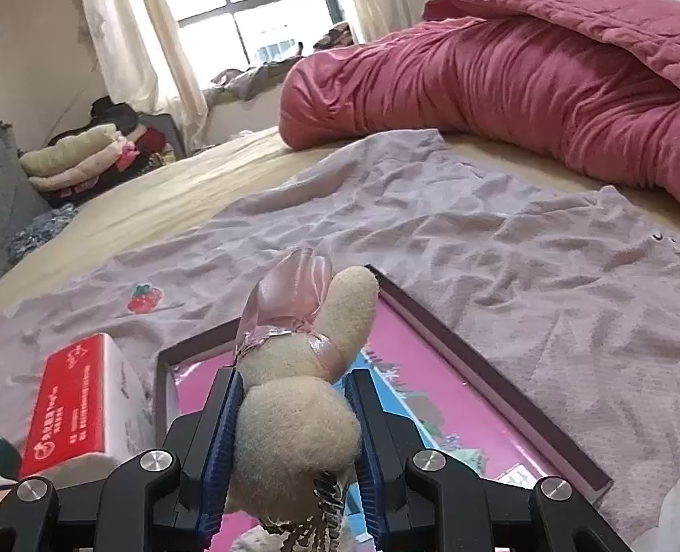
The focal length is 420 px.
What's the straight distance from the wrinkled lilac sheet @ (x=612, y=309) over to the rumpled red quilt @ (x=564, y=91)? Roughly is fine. Measured in 3D, the distance from the wrinkled lilac sheet @ (x=612, y=309) to the rumpled red quilt @ (x=564, y=91) is 37 centimetres.
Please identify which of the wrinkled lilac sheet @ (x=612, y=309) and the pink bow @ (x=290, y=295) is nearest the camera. Comparing how far the wrinkled lilac sheet @ (x=612, y=309) and the pink bow @ (x=290, y=295) are from the camera, the nearer is the pink bow.
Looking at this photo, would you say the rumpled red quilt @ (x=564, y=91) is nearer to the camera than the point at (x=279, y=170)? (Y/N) Y
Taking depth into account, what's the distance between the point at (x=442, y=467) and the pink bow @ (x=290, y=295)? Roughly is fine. Going straight from the point at (x=442, y=467) to the pink bow @ (x=290, y=295) covers 7 centimetres.
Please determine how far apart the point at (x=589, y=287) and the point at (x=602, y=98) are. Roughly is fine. A string stretched from the point at (x=589, y=287) to the point at (x=602, y=98) would measure 30 centimetres.
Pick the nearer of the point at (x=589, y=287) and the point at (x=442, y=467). Of the point at (x=589, y=287) and the point at (x=442, y=467), the lower depth value goes to the point at (x=442, y=467).
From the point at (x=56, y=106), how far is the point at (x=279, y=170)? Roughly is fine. A straight line from the point at (x=56, y=106) to the point at (x=279, y=170) would be 233 centimetres long.
